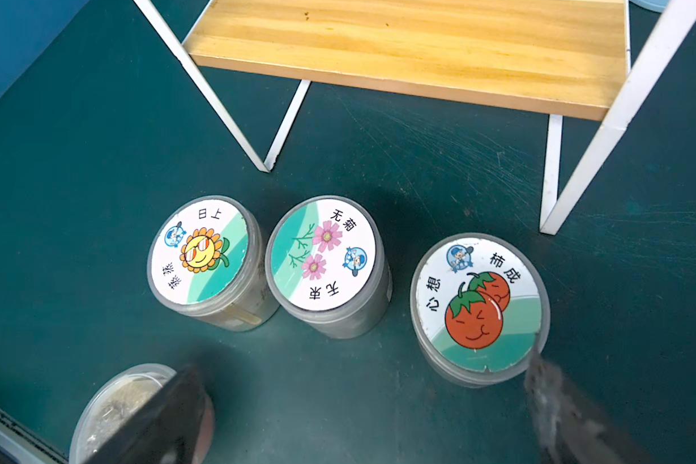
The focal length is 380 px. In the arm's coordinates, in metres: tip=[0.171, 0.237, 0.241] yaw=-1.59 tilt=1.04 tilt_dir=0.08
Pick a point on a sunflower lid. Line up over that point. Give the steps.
Sunflower lid: at (199, 246)
Spot straight below the gripper: (412, 424)
Gap right in the picture ~ -0.152 m
Gap up in the picture ~ 0.107 m
Picture right, in the arm's axes = (cos(yaw), sin(yaw)) = (cos(-1.59), sin(-1.59)) = (-0.019, -1.000)
Picture up, in the arm's axes = (-sin(yaw), cos(yaw)) = (1.000, -0.019)
Move = gap right * picture right + gap up * picture up = -0.152 * (-0.019, -1.000) + 0.107 * (1.000, -0.019) = (0.110, 0.150) m
Goal = tip + move = (0.171, 0.237) + (0.110, 0.150) = (0.281, 0.387) m
Length of the move = sqrt(0.110**2 + 0.150**2) = 0.186 m
Lined up already (within 0.02 m)? 0.186 >= 0.02, so no
